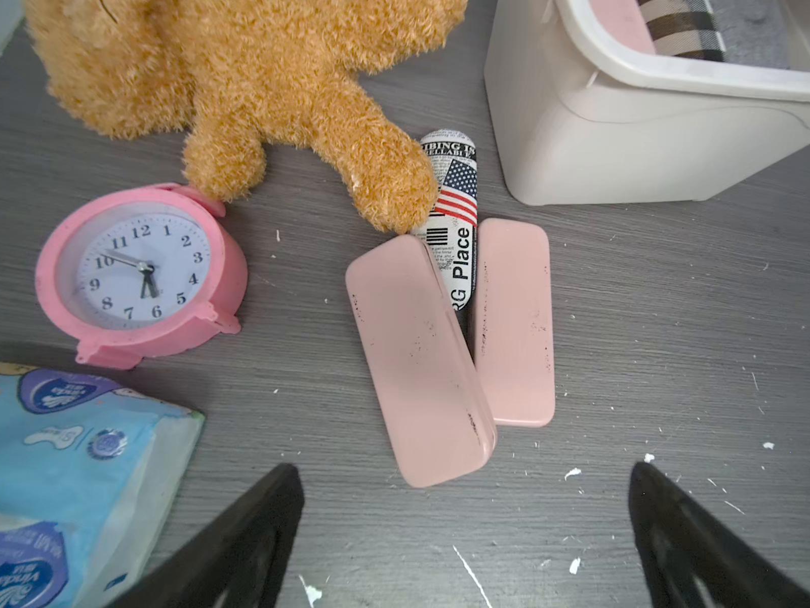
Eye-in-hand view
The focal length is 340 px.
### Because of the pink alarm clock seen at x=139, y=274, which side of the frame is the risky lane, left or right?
left

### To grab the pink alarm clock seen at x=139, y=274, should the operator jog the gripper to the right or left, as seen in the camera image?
left

